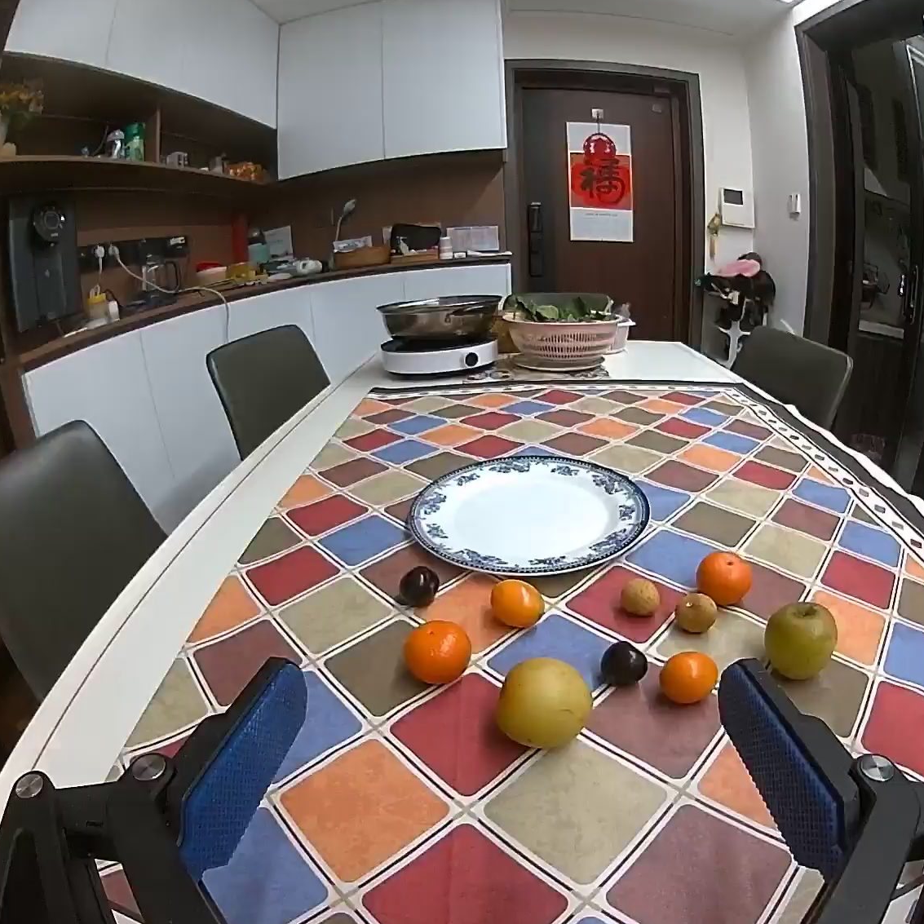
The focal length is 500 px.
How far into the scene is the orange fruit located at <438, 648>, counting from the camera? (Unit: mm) 278 millimeters
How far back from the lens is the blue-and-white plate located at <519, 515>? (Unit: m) 0.47 meters
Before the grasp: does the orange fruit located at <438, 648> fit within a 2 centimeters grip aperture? No
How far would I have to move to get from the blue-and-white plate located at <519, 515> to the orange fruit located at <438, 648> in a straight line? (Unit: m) 0.21 meters
